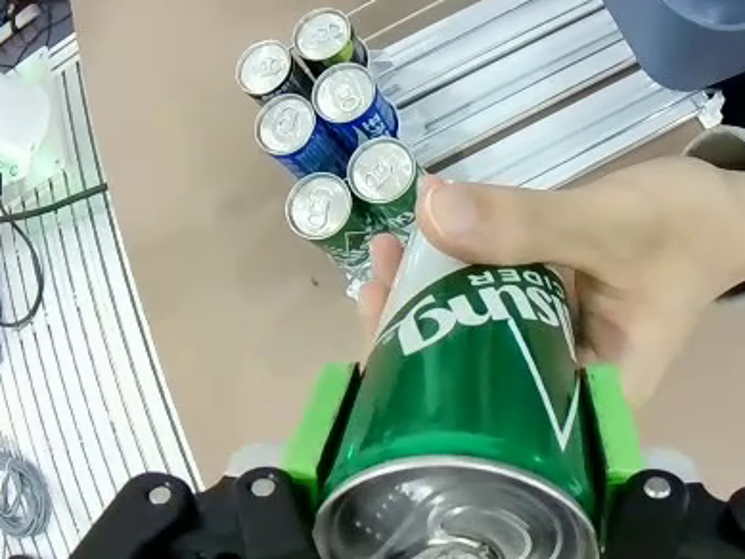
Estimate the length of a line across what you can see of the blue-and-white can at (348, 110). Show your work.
Physical size ≈ 4.7 cm
Edges: (328, 125), (378, 90)
Size in the image = sqrt((378 - 328)^2 + (125 - 90)^2) = 61 px
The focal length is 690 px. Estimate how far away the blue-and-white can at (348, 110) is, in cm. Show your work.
Distance from the camera = focal length * physical size / size in the image = 690 * 4.7 / 61 = 53.2 cm
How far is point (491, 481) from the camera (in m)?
0.096
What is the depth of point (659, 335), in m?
0.222
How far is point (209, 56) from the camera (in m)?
0.731
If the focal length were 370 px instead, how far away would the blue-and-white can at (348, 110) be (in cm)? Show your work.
Distance from the camera = focal length * physical size / size in the image = 370 * 4.7 / 61 = 28.5 cm
